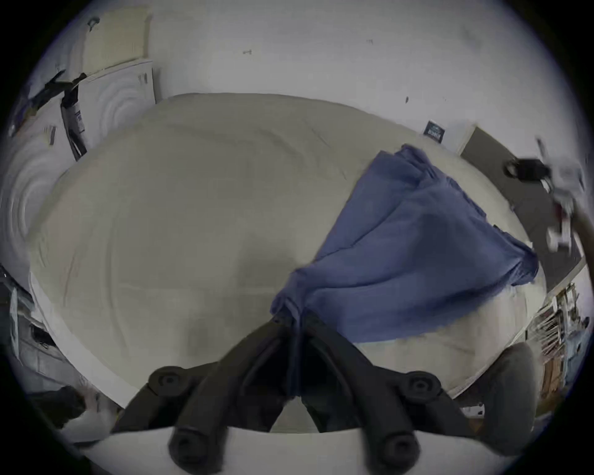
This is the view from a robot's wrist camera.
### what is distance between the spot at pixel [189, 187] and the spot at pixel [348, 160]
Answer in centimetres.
26.8 centimetres

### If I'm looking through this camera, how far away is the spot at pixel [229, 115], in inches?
15.1 inches

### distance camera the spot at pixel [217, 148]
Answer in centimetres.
25.8 centimetres

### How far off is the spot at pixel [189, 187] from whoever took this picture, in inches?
7.9 inches

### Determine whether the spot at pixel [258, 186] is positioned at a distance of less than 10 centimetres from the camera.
No

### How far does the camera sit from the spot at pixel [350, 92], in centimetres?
75.1 centimetres

